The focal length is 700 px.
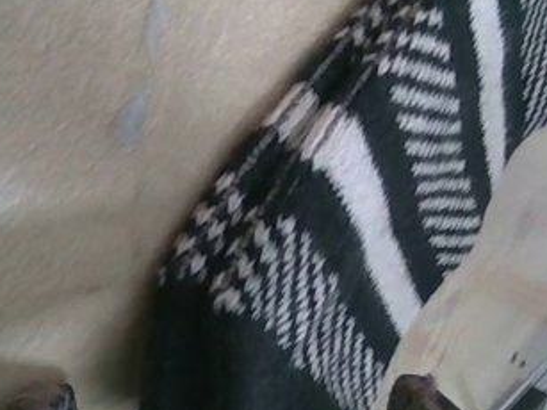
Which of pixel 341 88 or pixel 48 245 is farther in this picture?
pixel 341 88

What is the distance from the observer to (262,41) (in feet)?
0.326

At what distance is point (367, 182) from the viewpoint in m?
0.121

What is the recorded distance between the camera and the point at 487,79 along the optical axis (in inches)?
5.69

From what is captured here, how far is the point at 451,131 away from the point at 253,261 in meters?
0.059

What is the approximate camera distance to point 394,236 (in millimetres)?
139

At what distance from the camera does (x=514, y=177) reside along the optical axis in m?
0.230

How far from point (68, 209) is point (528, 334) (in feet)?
1.062

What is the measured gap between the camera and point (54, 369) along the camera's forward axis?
0.092 meters

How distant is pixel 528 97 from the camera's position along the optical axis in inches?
6.61

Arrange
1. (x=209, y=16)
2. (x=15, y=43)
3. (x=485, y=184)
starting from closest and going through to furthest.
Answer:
(x=15, y=43)
(x=209, y=16)
(x=485, y=184)

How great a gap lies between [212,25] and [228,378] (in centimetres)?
5.0

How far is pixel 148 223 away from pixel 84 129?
2.0 cm

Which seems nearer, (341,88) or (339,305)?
(341,88)

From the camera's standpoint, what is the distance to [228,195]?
0.102m

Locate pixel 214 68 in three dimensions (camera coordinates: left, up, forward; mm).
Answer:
(8, 19, 93)

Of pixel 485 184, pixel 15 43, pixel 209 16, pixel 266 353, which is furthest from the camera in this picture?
pixel 485 184

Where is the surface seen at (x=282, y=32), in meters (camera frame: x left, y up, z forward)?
(-0.001, 0.025, 0.102)

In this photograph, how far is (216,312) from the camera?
0.330ft

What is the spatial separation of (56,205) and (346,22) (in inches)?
2.32

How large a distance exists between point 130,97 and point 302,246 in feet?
0.131

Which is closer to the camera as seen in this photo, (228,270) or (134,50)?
(134,50)

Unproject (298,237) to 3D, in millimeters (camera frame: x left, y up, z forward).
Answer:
(-4, -5, 109)
